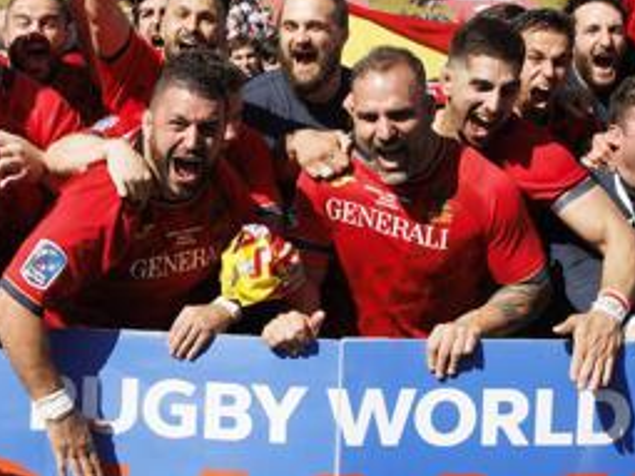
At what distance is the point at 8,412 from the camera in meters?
3.80

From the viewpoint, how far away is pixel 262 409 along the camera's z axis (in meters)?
3.80

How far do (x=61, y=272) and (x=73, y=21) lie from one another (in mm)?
2219

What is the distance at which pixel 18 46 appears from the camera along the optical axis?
206 inches

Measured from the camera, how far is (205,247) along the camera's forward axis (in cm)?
396

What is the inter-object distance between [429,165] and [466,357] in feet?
2.21

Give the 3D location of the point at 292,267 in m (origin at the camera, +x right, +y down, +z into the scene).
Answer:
(-0.08, 0.09, 3.69)

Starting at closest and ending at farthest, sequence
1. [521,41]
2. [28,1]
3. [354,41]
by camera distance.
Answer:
1. [521,41]
2. [28,1]
3. [354,41]

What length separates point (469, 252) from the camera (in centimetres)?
404

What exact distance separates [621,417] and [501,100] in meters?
1.18

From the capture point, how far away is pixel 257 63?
7546 millimetres

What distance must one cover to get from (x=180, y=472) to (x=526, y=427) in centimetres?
114

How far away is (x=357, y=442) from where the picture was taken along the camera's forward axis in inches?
150

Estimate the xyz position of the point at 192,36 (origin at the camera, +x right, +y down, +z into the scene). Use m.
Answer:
(-0.60, -0.97, 5.43)

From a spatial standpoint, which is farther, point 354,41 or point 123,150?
point 354,41

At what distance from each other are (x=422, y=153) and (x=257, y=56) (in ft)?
12.8

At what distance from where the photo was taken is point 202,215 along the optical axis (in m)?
3.92

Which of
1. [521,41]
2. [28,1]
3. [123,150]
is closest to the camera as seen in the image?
[123,150]

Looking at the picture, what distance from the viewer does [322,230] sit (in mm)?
4101

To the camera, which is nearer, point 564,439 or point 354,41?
point 564,439

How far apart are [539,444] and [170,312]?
4.35ft

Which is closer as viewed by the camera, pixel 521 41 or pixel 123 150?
pixel 123 150

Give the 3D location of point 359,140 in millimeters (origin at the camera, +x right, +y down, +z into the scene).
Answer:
(147, -342, 4022)
